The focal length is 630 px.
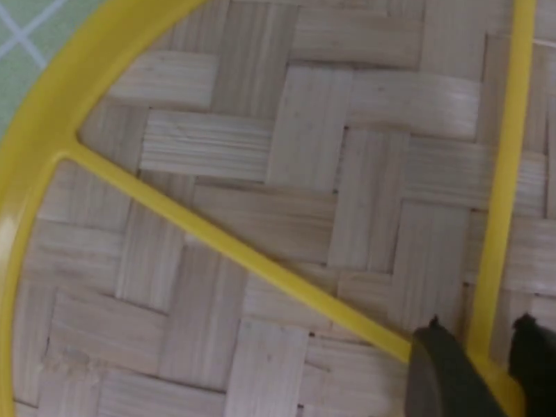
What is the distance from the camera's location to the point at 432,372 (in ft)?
0.350

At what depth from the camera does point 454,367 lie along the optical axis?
0.352ft

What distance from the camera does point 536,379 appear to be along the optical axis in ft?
0.370

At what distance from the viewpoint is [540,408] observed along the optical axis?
0.364 feet

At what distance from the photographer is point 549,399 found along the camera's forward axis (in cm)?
10.8

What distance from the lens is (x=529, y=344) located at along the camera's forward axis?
0.118 meters

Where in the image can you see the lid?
(264,172)

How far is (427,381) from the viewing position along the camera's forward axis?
0.356ft
